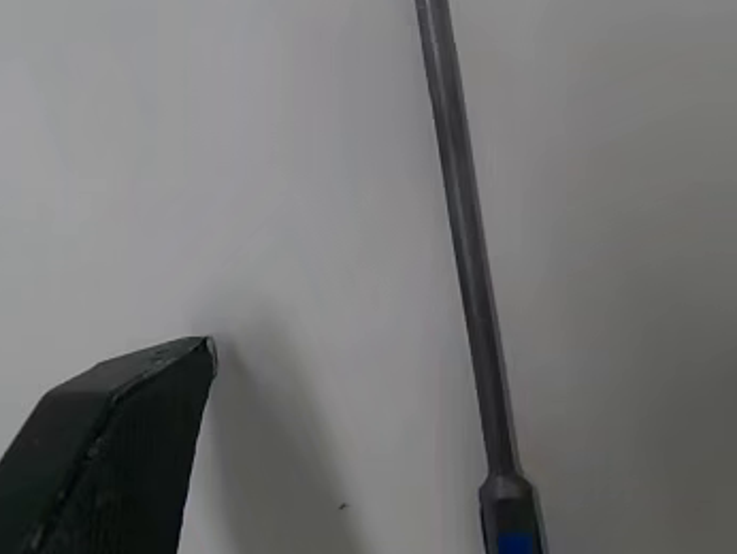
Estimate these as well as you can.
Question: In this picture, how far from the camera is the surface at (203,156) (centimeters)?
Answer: 10.5 cm

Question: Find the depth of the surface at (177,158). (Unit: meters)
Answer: 0.106 m

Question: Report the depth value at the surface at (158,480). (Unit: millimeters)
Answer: 85 mm

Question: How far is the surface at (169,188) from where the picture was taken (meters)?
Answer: 0.107 m

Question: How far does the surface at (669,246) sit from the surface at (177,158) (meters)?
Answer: 0.061 m

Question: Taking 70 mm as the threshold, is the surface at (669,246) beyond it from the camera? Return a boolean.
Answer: true

